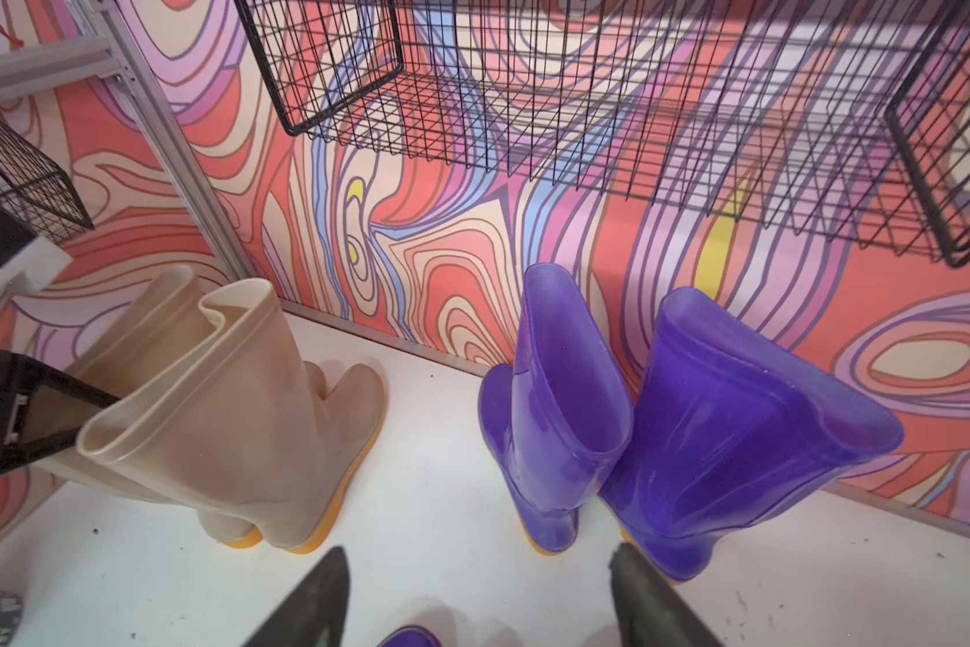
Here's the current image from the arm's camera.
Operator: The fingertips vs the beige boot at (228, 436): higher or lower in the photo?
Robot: Lower.
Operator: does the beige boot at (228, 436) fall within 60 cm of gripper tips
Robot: Yes.
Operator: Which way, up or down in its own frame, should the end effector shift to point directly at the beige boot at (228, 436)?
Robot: Down.
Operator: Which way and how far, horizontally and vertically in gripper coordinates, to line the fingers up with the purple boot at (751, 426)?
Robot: Right 18 cm, down 8 cm.
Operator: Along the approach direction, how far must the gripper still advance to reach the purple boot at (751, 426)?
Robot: 15 cm.
